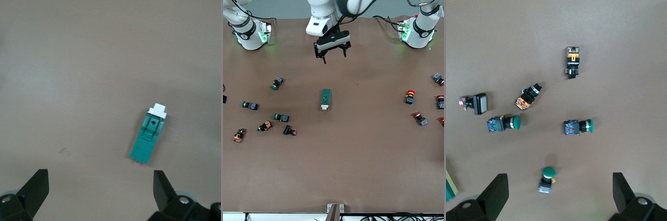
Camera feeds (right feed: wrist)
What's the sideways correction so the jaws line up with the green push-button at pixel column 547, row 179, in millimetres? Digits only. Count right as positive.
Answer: -58
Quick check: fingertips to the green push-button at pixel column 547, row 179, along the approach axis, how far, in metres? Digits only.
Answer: 0.343
